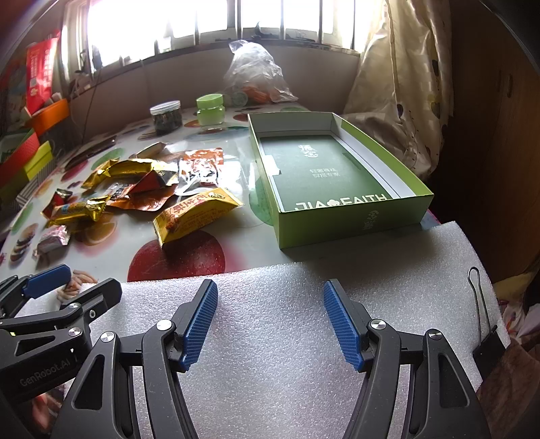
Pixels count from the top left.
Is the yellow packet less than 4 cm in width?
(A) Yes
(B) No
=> (A) Yes
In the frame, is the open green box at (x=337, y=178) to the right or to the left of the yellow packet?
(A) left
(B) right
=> (B) right
